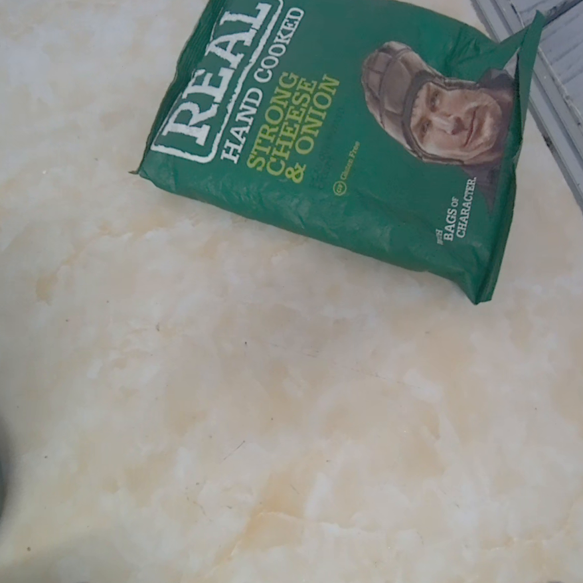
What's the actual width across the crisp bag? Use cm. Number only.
24.3

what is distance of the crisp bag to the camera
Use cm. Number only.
29.2

